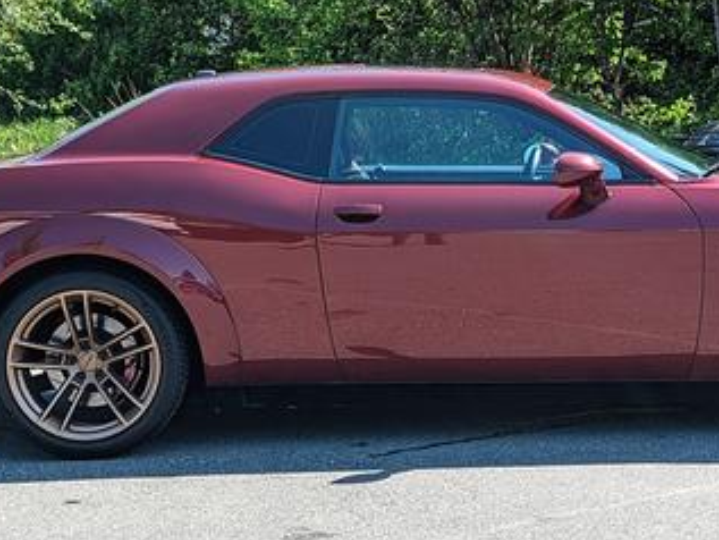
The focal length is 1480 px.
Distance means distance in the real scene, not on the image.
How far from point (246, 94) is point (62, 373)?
1276mm

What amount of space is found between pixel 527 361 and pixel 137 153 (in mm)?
1684

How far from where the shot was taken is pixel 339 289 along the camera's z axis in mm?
5500

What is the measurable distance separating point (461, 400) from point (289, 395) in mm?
660

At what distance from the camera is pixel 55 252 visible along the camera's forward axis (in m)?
5.55

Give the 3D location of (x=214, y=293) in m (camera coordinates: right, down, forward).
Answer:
(-0.54, 0.09, 5.53)

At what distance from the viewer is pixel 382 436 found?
231 inches

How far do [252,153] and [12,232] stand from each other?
3.07ft

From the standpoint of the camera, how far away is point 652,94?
2374cm

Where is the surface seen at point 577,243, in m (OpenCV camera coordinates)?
(0.80, -0.10, 5.42)

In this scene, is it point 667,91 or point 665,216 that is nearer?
point 665,216

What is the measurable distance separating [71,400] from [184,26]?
3134 centimetres

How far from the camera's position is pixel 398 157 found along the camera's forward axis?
5.64 metres

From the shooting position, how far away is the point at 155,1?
37.3 m

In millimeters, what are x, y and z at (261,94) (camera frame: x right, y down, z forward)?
(-374, -677, 5781)

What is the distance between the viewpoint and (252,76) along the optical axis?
5955 mm

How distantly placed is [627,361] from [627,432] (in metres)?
0.39

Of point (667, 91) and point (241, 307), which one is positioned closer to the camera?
point (241, 307)

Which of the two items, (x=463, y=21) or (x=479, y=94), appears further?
(x=463, y=21)

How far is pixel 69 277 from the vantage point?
5590mm

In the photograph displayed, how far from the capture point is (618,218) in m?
5.45
